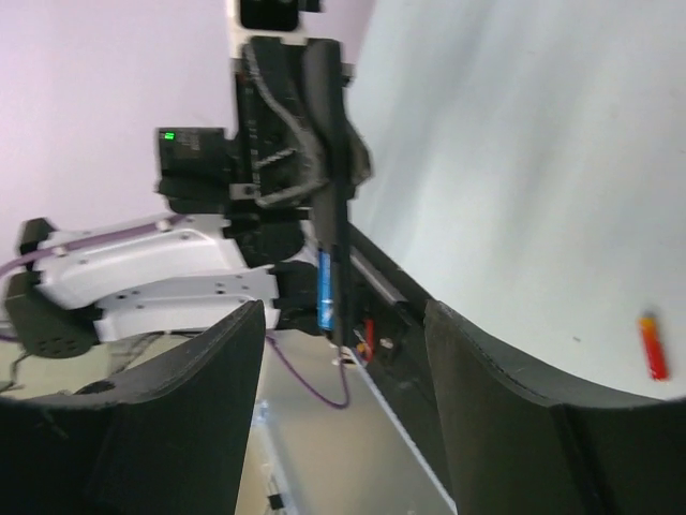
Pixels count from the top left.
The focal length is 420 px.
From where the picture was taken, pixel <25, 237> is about 37.6 centimetres away.
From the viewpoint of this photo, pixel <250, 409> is 12.4 centimetres away.
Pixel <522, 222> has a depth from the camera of 39.7 centimetres.
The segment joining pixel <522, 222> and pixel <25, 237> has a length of 46.0 centimetres.
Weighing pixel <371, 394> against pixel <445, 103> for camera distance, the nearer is pixel <445, 103>.
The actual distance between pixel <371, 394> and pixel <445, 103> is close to 39.4 centimetres.
